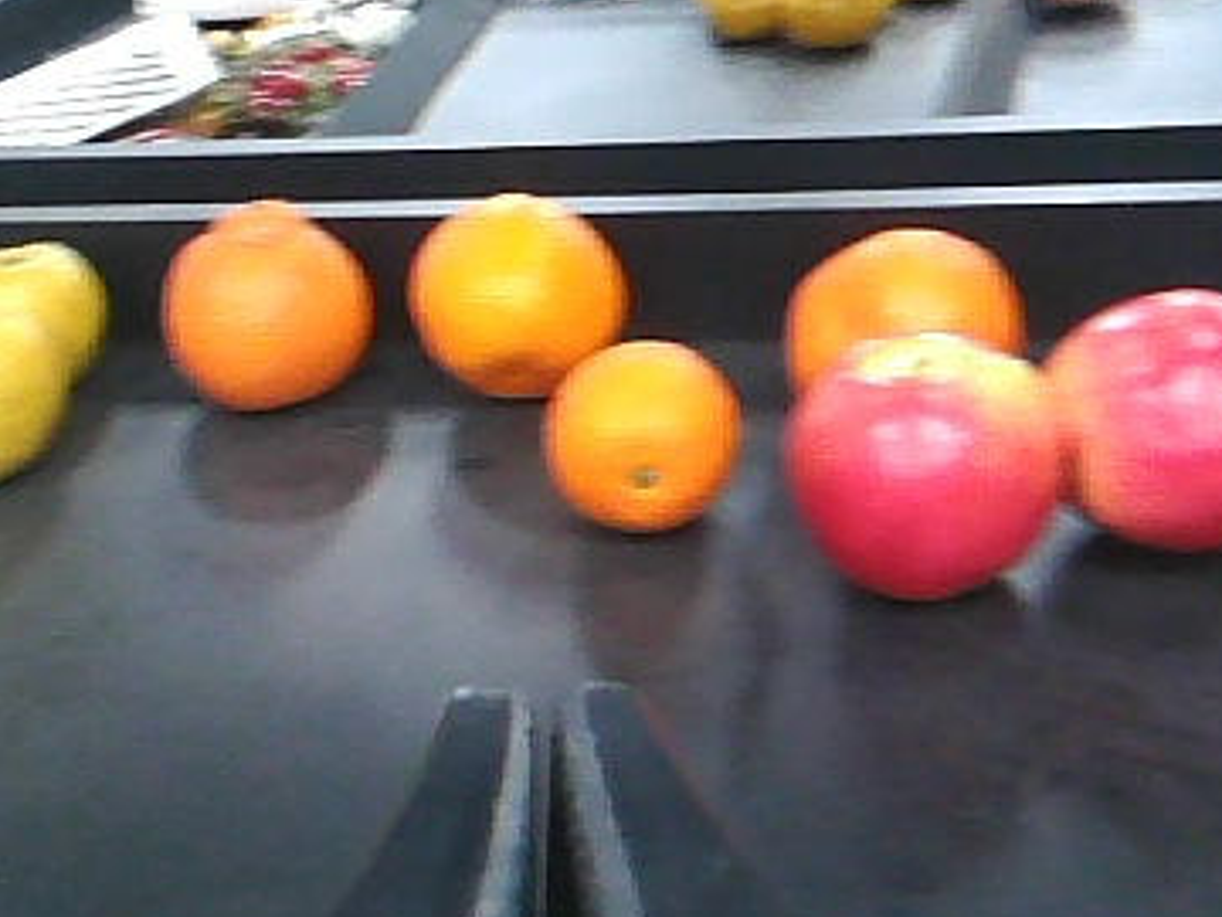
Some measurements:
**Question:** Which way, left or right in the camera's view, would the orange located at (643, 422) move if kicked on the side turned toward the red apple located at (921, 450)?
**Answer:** left

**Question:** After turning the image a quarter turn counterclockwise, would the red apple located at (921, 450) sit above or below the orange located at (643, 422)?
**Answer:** above

